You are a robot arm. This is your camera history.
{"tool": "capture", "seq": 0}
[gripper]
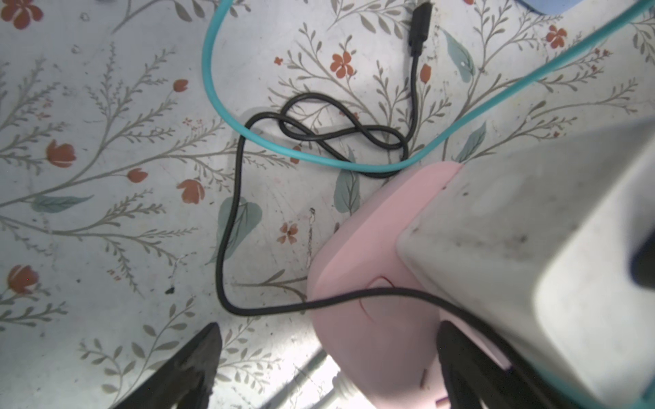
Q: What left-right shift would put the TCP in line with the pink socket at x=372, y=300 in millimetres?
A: right 19
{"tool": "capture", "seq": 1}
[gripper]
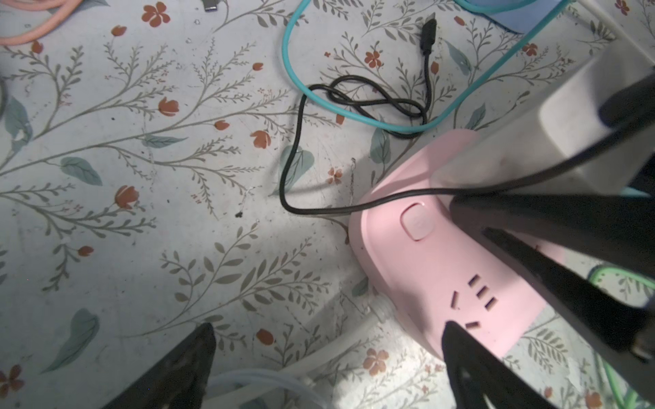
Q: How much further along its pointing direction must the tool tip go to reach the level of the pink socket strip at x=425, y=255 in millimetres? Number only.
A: 28
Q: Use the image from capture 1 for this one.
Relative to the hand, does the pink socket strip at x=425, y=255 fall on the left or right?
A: right
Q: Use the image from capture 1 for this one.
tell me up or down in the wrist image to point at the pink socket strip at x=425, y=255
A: up
